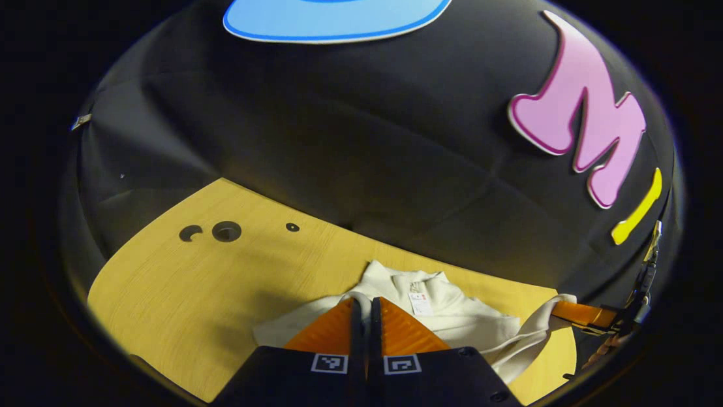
Compute the norm of the vector from the spot at (470, 151) to the spot at (359, 226).
Options: 24 centimeters | 15 centimeters
24 centimeters

What distance separates the spot at (359, 226) from the camera?
Options: 38 centimeters | 22 centimeters
38 centimeters

Of the spot at (502, 180) and the spot at (370, 213), which one is farther from the camera?
Options: the spot at (502, 180) | the spot at (370, 213)
the spot at (370, 213)

Tell me how far into the scene the spot at (470, 151) sits, measured from the camera.
Options: 99 centimeters | 21 centimeters | 45 centimeters
21 centimeters

quick q: the spot at (300, 186) farther from cam than the spot at (444, 89)?
Options: Yes | No
Yes

At what distance from the camera does the spot at (448, 214) appear?
Options: 7 centimeters | 61 centimeters | 14 centimeters | 29 centimeters
29 centimeters

